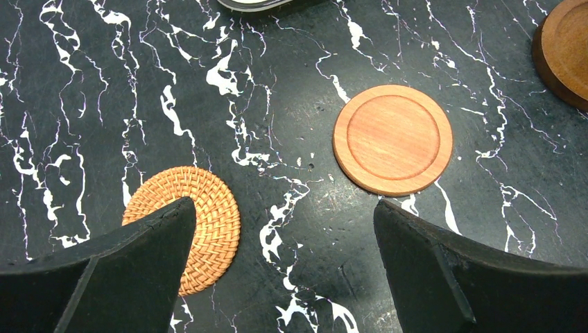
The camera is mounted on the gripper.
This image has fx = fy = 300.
(1) Imagine wiping the image blank with a sideways stroke beginning at the left border. Does the ringed coaster at (392, 137) vanish ahead of the centre point?
Solution: No.
(2) In an unaltered print of this photo, which half, right or left, should you tell a friend to check for the ringed coaster at (392, 137)?
Solution: Right.
